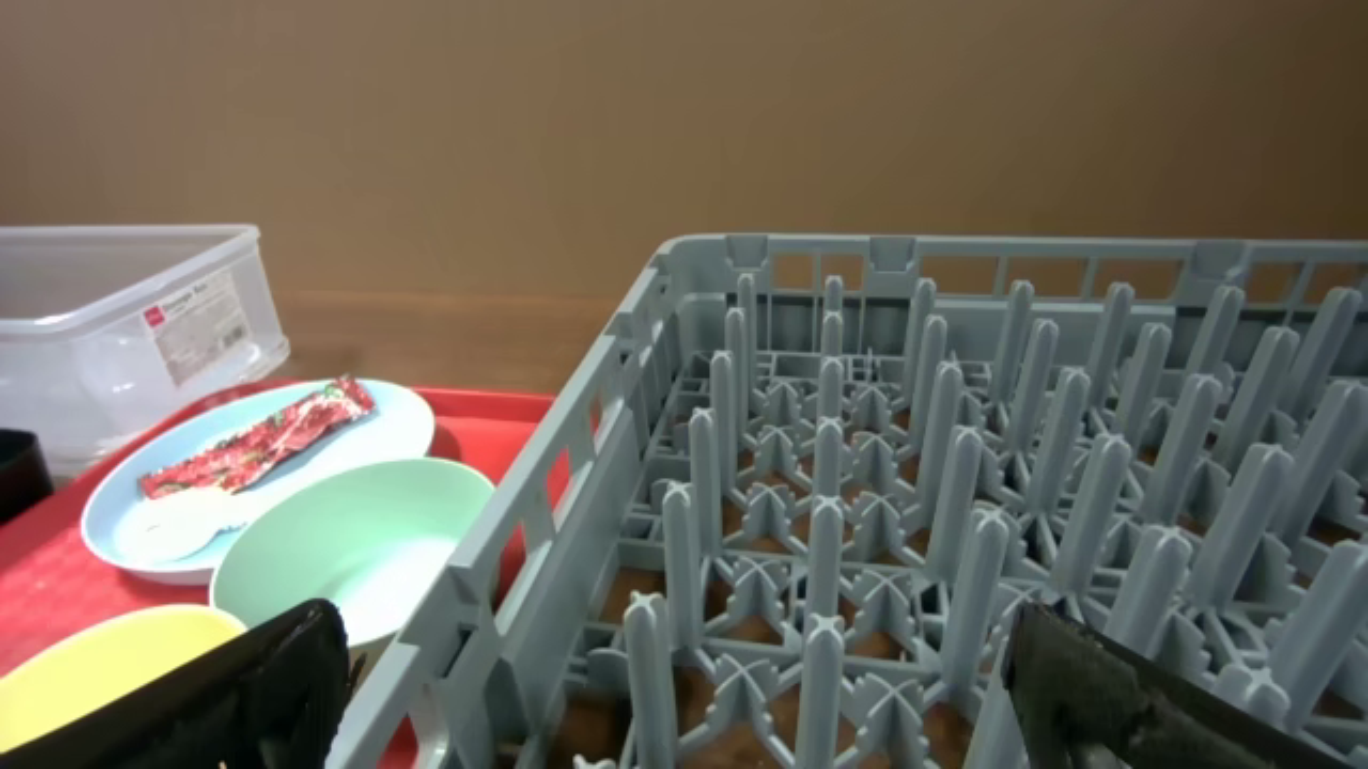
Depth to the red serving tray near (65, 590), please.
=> approximately 0.344m
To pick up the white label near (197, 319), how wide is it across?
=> approximately 0.065m
